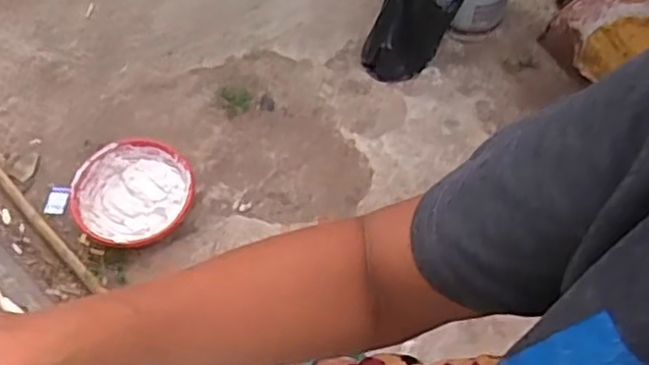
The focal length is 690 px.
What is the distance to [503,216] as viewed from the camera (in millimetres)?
289

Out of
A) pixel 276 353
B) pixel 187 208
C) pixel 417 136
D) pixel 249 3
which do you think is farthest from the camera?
pixel 249 3

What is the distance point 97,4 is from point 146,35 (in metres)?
0.178

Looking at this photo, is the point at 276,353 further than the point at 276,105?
No

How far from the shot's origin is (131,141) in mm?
1551

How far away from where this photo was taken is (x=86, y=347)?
281mm

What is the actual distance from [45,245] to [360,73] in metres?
0.852

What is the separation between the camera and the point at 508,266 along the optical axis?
11.70 inches

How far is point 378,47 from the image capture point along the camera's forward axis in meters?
1.685

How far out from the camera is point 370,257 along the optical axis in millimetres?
382

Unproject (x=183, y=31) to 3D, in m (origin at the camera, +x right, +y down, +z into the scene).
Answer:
(-0.375, -0.400, 1.828)

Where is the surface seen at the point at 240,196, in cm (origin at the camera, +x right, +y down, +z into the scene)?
(-19.9, 3.4, 162.8)

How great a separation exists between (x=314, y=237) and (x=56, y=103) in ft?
4.925

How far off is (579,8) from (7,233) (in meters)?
1.306

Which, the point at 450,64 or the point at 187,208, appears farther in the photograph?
the point at 450,64

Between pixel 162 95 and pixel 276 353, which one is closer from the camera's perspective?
pixel 276 353

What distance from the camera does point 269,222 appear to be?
1614mm

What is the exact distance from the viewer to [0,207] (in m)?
1.553

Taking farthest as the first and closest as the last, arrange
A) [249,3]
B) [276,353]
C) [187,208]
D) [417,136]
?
[249,3] → [417,136] → [187,208] → [276,353]

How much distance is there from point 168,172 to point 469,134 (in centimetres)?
77.5

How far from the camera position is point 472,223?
0.995ft

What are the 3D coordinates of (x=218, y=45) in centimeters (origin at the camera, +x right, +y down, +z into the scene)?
(-27.6, -35.7, 179.5)
